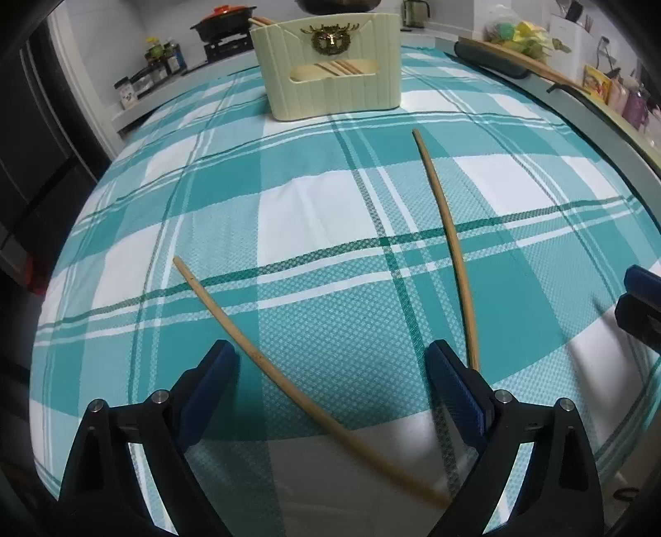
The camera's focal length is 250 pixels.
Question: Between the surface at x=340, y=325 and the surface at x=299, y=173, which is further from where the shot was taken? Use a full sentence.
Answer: In terms of distance to the camera, between the surface at x=299, y=173 and the surface at x=340, y=325 the larger belongs to the surface at x=299, y=173.

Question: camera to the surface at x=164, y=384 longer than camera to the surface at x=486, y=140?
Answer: no

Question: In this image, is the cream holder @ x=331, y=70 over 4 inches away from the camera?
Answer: yes

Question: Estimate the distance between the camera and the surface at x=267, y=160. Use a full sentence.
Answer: The camera sees the surface at x=267, y=160 at a depth of 8.4 inches.

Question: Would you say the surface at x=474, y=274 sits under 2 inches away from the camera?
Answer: no

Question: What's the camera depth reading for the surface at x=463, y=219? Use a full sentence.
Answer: The surface at x=463, y=219 has a depth from the camera of 5.9 inches.

